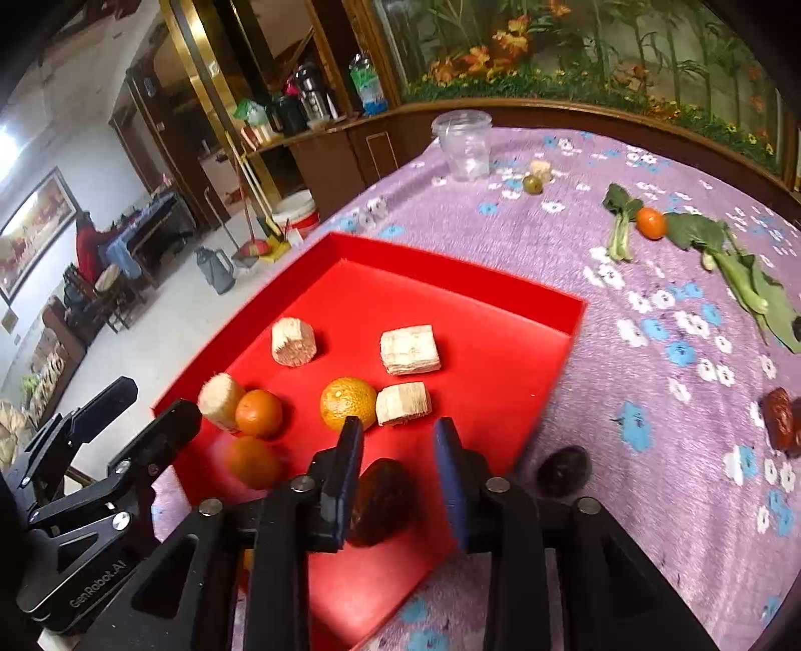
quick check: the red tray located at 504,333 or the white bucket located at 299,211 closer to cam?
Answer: Looks like the red tray.
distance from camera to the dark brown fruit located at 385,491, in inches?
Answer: Around 5.1 inches.
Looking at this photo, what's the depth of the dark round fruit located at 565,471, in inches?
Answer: Close to 4.5 inches.
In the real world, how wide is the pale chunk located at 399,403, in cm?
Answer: 1.9 centimeters
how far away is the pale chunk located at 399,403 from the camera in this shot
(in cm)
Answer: Maybe 15.2 centimeters.
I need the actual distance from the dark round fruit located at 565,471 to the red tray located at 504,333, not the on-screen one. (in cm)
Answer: Straight line: 10.1 centimeters.
